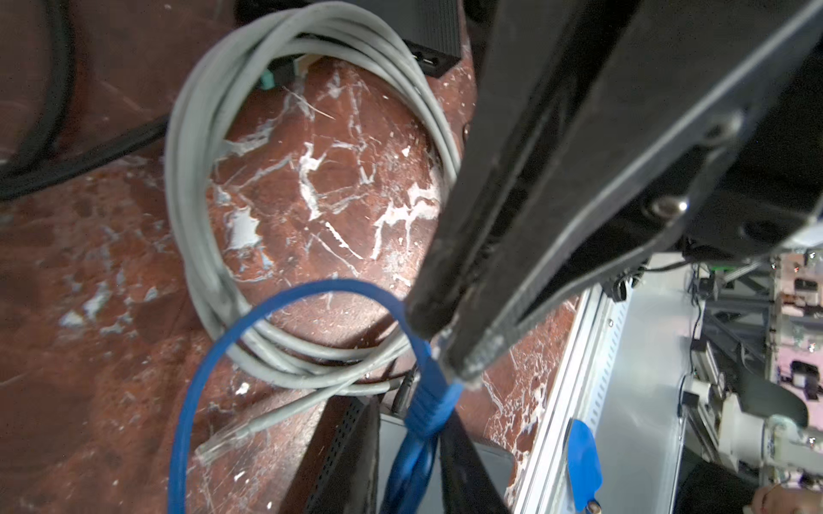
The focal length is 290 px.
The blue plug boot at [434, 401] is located 2.2 cm from the end effector's fingertips.
